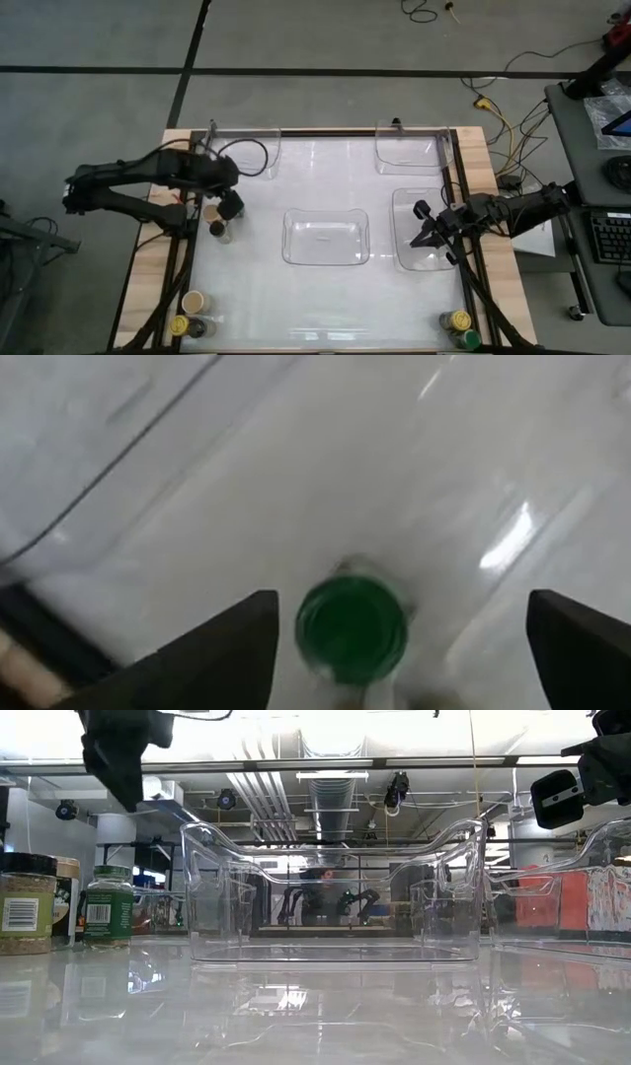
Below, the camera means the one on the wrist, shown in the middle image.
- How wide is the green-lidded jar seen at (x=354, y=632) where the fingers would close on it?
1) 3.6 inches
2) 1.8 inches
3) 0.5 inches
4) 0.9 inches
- 2)
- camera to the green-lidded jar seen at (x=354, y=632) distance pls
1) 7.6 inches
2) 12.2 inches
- 1)
